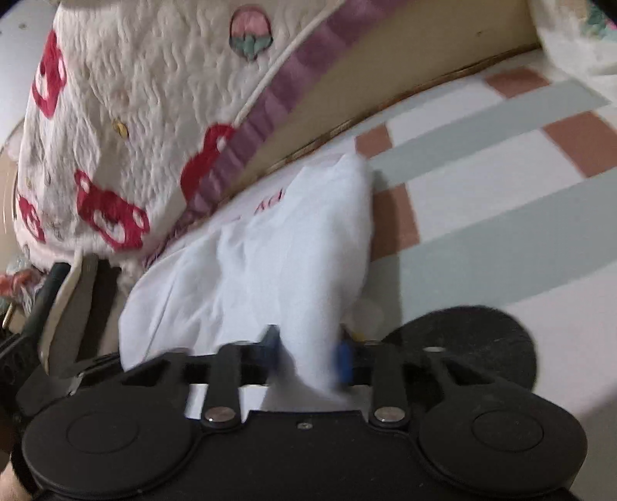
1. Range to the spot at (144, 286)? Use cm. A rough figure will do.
That's 23 centimeters.
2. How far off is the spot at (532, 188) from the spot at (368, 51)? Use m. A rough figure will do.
It comes to 0.26 meters.
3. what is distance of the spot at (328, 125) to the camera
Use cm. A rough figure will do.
That's 37 centimeters.
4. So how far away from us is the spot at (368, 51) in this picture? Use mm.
271 millimeters from the camera.
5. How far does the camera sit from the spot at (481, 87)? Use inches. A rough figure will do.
About 9 inches from the camera.
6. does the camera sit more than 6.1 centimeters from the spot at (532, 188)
yes
